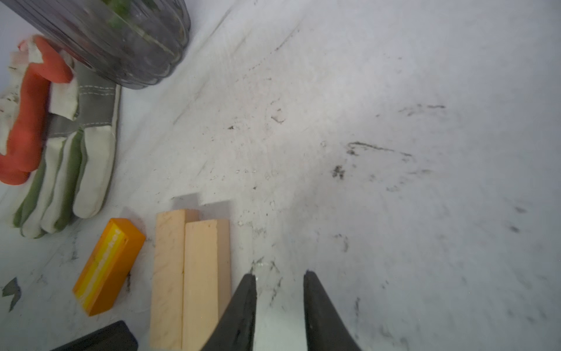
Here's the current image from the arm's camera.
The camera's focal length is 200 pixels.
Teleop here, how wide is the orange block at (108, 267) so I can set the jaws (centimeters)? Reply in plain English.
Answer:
To grasp the orange block at (108, 267), the gripper must open about 3.1 centimeters.
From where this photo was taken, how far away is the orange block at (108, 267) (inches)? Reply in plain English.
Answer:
The orange block at (108, 267) lies at roughly 5.6 inches from the camera.
